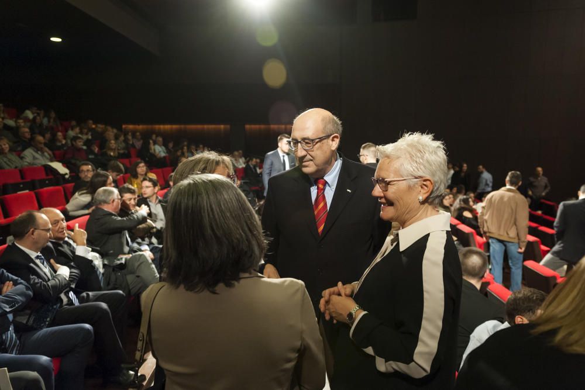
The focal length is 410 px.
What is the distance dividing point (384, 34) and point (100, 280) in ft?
33.1

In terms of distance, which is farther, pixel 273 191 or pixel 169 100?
pixel 169 100

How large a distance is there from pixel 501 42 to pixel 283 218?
36.7 feet

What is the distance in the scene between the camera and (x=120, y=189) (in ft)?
12.6

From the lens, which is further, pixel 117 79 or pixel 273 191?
pixel 117 79

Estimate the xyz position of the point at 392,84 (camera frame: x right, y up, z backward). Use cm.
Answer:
(273, 303, -1112)

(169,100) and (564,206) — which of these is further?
(169,100)

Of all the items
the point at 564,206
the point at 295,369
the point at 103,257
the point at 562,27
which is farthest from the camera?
the point at 562,27

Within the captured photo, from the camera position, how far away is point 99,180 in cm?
401

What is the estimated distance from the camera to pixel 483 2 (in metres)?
10.6

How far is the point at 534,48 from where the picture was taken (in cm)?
1060

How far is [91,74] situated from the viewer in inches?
440

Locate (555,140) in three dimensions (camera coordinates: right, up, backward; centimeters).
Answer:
(701, 145, -1081)

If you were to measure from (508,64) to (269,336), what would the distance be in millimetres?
11969

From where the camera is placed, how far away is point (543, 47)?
34.7 ft

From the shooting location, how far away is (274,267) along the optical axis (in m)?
1.89

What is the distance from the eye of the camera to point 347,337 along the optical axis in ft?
4.29

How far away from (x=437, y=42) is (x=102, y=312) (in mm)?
10851

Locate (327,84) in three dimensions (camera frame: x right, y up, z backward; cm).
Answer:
(99, 310, -1138)

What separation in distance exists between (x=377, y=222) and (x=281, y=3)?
1034 centimetres

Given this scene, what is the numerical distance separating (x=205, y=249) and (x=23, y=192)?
4.93 m

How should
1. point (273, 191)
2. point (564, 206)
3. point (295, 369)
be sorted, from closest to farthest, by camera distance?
1. point (295, 369)
2. point (273, 191)
3. point (564, 206)

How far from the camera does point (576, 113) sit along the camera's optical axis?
10.7m
